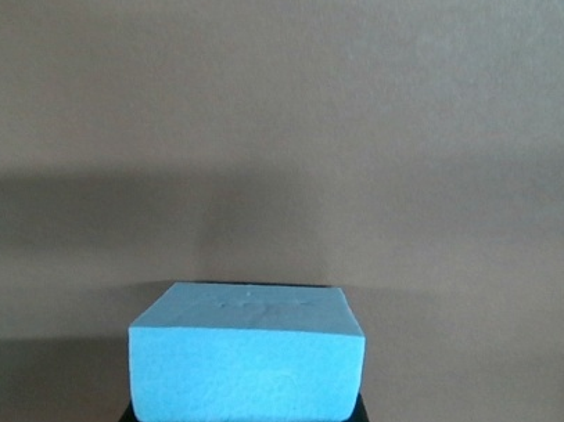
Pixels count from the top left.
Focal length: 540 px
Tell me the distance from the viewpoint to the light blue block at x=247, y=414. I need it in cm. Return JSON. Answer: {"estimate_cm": 13.3}
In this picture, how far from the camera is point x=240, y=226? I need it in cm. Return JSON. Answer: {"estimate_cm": 19.6}
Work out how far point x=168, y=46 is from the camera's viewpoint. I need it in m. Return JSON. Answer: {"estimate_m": 0.185}
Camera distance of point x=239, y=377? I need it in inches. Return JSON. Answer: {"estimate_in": 5.2}
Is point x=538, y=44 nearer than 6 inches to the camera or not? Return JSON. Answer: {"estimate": false}
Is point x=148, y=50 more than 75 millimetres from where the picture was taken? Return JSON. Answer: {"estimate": true}
